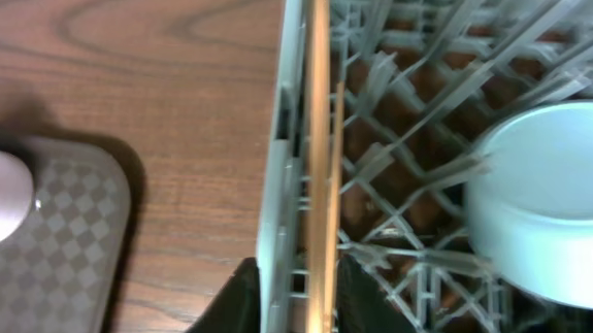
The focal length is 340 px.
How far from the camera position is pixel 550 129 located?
0.622 ft

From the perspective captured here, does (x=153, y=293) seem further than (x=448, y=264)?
Yes

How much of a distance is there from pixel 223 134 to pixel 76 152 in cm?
11.6

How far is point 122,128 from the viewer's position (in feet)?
0.915

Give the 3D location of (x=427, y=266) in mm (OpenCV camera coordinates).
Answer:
(93, 71, 237)

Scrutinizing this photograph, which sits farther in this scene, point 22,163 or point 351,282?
point 22,163

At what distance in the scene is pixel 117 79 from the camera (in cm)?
28.7

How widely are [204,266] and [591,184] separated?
0.244 metres

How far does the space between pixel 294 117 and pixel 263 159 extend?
0.086 metres

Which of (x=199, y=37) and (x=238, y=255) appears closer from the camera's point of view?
(x=238, y=255)

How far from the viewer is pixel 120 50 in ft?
0.960

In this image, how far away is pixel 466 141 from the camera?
0.267 metres

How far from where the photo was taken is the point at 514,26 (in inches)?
10.94

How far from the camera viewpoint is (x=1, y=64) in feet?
0.955

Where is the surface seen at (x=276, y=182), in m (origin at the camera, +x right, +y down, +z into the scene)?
(-0.010, 0.008, 0.167)

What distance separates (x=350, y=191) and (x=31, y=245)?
9.79 inches

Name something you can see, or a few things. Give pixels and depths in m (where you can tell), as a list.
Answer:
- chopsticks (319, 132)
- white bowl (561, 214): 0.157 m

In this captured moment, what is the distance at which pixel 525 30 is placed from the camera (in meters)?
0.222
